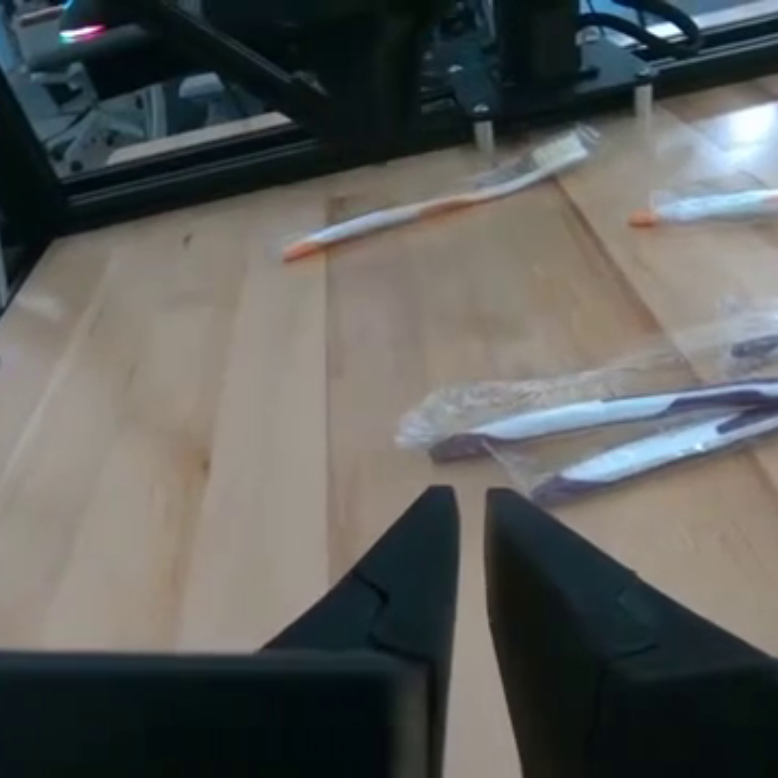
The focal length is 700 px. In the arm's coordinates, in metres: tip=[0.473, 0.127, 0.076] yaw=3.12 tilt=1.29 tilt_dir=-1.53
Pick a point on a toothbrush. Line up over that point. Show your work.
Toothbrush: at (562, 152)
Where the gripper would land: (539, 769)
Error right in the picture ≈ 0.063 m
Error up in the picture ≈ 0.349 m
Picture right, in the arm's axes = (cos(yaw), sin(yaw)) = (cos(3.12), sin(3.12)) = (-1.000, 0.022)
Picture up, in the arm's axes = (-sin(yaw), cos(yaw)) = (-0.022, -1.000)
Move = error right × picture right + error up × picture up = 0.063 × (-1.000, 0.022) + 0.349 × (-0.022, -1.000) = (-0.071, -0.348) m
New position = tip + move = (0.473, 0.127) + (-0.071, -0.348) = (0.402, -0.221) m
Length of the move = √((-0.071)² + (-0.348)²) = 0.355 m
Lined up to begin with (within 0.02 m)? 0.355 ≥ 0.02, so no
